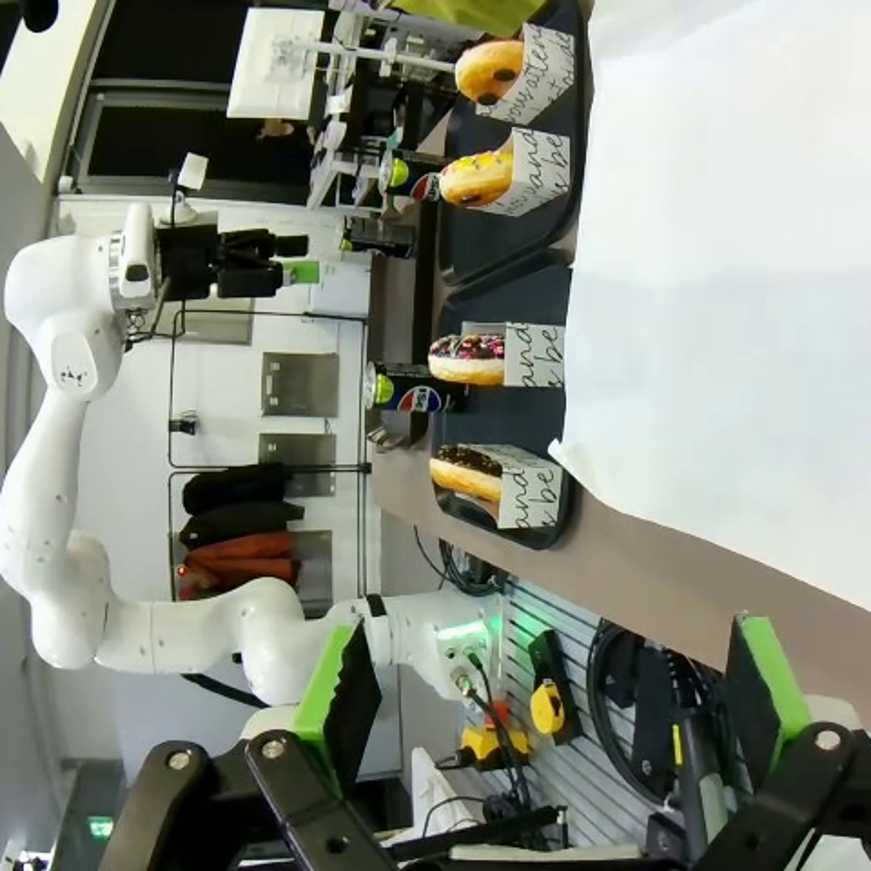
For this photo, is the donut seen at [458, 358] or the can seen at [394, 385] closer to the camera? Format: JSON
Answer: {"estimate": "donut"}
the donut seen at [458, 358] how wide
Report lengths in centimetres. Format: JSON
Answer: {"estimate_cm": 3.9}
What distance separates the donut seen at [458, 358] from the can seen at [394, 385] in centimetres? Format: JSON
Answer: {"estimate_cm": 16.9}
